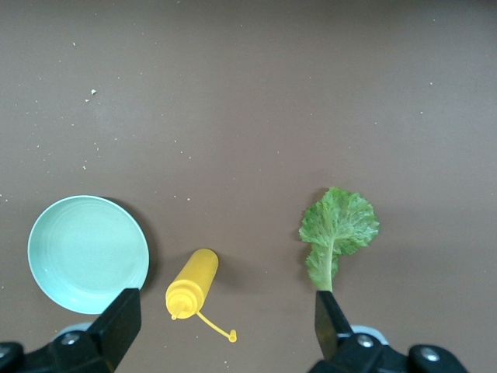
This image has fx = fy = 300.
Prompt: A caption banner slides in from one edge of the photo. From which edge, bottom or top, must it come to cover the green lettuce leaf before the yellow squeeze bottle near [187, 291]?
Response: Top

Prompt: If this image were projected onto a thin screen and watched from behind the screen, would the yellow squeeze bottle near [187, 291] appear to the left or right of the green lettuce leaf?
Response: Right

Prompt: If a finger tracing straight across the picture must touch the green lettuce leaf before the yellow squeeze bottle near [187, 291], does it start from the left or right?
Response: Right

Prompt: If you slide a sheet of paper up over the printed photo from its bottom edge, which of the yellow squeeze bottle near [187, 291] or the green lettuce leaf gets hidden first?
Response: The yellow squeeze bottle

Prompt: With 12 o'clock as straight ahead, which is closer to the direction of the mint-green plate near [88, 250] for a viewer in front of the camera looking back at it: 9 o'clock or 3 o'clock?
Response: 3 o'clock

